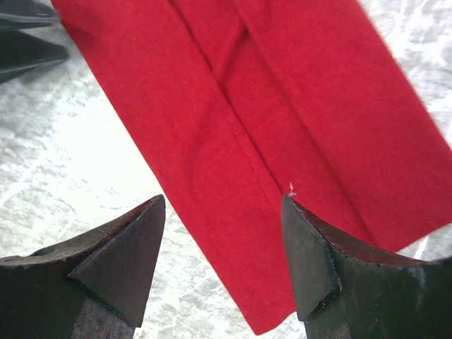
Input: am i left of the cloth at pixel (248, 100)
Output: yes
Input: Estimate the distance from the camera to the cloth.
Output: 28.1 cm
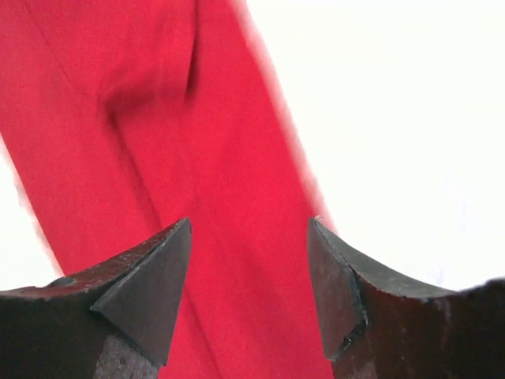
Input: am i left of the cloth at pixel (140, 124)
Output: no
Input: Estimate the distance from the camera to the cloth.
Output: 28.6 cm
